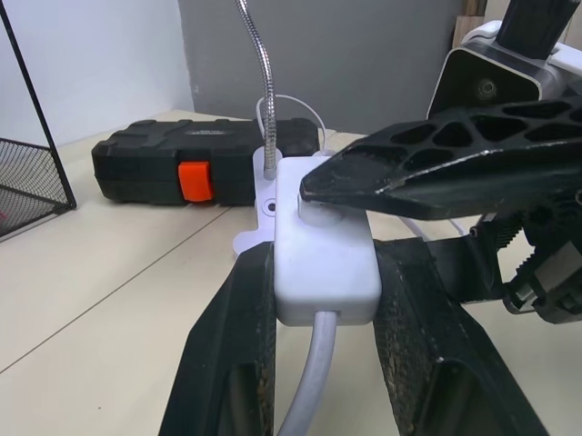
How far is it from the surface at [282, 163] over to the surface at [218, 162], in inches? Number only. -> 10.3
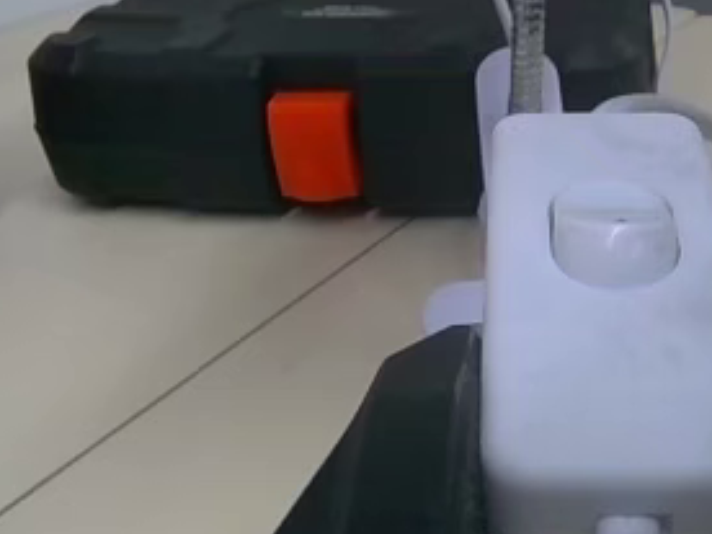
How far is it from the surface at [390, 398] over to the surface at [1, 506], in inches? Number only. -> 9.1
